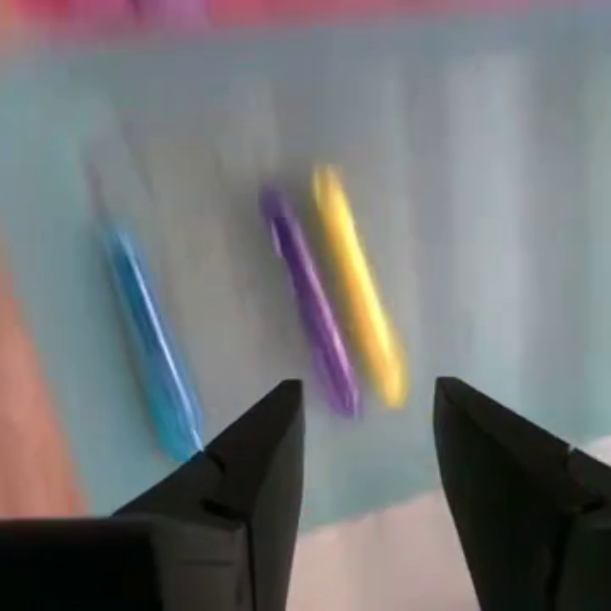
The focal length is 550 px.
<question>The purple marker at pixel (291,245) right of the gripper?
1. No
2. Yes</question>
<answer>1.</answer>
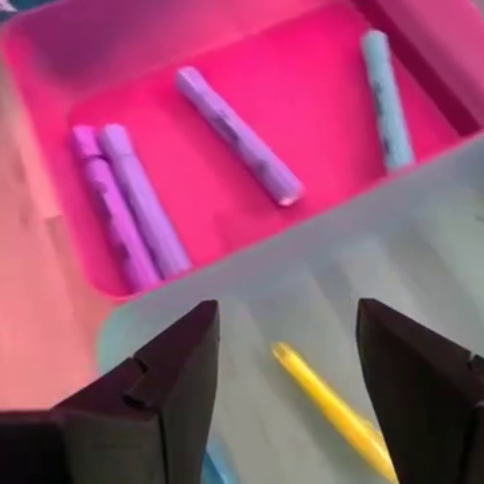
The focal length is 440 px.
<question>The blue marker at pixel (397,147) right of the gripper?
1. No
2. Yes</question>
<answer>2.</answer>
